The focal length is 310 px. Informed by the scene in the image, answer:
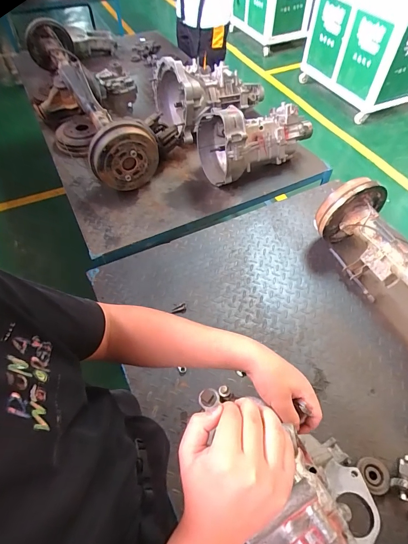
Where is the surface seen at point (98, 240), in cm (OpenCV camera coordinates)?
(-38.2, -11.4, 113.6)

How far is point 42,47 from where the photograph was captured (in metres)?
1.77

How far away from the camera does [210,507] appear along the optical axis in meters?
0.27

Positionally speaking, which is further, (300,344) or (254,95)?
(254,95)

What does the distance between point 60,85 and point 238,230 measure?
1107mm

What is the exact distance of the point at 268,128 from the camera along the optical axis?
1223 millimetres

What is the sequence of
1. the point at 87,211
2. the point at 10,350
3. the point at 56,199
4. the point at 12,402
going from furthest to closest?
the point at 56,199 → the point at 87,211 → the point at 10,350 → the point at 12,402

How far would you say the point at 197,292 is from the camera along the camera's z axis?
103.0 cm

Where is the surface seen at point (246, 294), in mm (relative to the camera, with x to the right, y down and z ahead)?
(138, 74, 1009)

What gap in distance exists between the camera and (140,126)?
1136mm

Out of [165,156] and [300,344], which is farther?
[165,156]

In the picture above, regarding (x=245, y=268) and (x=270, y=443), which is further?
(x=245, y=268)

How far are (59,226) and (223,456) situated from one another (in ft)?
6.97

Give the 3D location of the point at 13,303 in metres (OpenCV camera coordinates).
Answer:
(-0.196, 0.033, 0.322)

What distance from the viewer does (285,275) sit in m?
1.06

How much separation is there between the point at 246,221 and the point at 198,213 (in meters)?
0.19

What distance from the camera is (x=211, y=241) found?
1129 millimetres

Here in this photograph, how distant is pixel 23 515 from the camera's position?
0.24m

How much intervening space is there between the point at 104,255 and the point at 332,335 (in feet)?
2.59

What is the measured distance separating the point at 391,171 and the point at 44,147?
2.70 meters

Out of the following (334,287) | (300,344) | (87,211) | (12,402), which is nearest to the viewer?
(12,402)

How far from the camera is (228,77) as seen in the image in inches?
54.56

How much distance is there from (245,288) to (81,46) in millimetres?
2027
